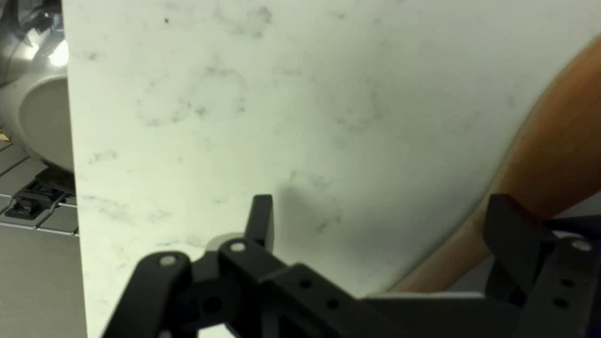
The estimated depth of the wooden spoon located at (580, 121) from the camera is 15.5 centimeters.
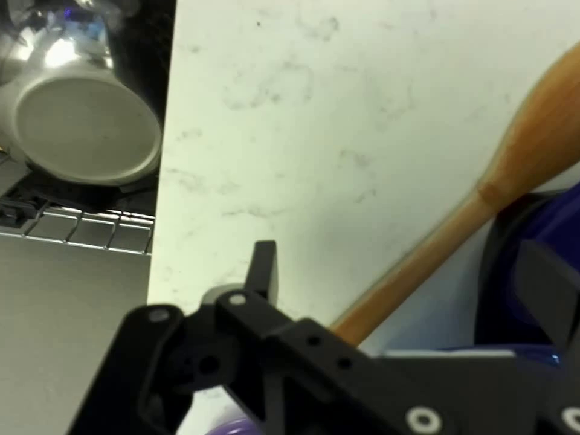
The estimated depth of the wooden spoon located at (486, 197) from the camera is 26.3 centimeters.
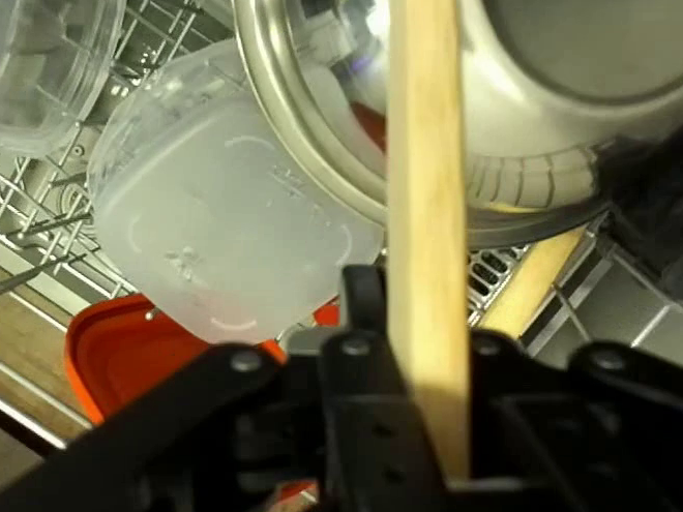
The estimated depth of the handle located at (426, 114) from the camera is 12.8 centimeters.
